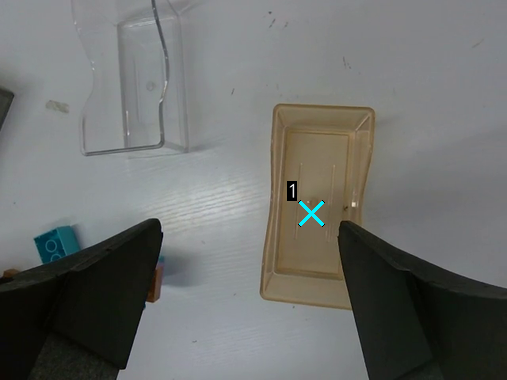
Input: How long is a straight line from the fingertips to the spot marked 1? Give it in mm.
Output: Close to 168 millimeters.
